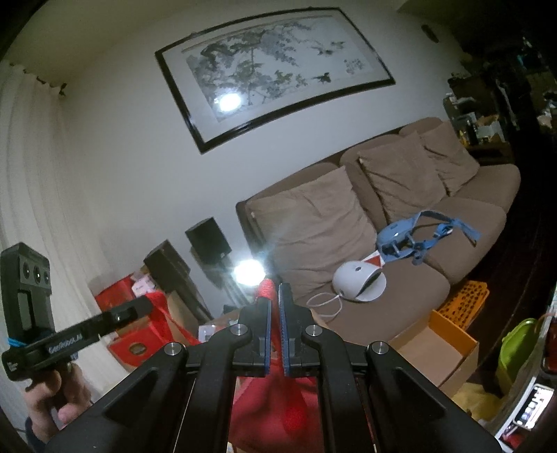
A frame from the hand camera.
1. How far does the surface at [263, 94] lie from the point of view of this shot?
~118.3 centimetres.
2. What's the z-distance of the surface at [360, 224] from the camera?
~101.1 centimetres.
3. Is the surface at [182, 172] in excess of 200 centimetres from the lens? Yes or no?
No.
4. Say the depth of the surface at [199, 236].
~109.9 centimetres.
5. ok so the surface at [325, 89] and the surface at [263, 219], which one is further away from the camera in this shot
The surface at [325, 89].
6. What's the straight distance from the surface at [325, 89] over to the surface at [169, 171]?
~118.7 centimetres.
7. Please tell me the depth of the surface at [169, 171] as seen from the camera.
~117.3 centimetres.
